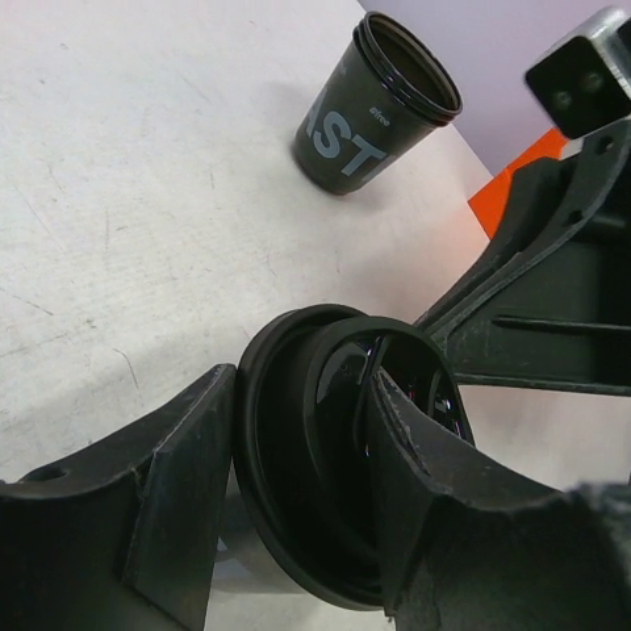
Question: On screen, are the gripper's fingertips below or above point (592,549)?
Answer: above

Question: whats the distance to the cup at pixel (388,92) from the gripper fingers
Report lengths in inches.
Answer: 9.2 in

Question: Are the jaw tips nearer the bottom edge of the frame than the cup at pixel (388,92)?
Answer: yes

